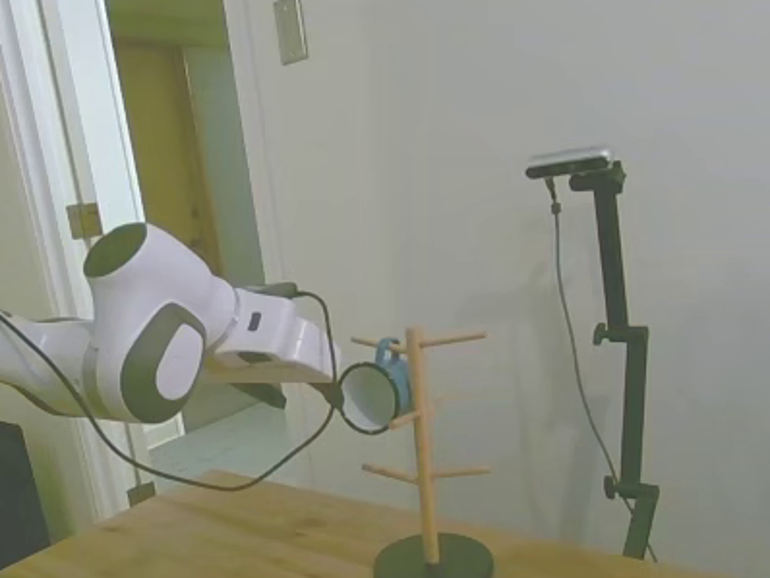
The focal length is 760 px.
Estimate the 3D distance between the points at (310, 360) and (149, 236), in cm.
20.2
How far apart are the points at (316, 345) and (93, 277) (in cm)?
23.0
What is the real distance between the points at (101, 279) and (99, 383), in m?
0.091
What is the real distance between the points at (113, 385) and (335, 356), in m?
0.245
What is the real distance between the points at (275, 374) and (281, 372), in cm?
1.1
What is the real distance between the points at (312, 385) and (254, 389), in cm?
9.0
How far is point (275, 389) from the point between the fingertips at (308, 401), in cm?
4.5
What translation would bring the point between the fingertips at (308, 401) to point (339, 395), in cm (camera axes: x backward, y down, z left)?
3.2, -0.8, -3.8
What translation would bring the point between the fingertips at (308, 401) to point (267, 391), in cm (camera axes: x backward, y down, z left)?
0.5, -1.2, 5.0
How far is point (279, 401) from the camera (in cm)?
95.4
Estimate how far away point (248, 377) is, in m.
0.858
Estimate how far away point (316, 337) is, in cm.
77.9
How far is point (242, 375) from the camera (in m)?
0.856
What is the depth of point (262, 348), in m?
0.745
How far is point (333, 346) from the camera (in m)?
0.800
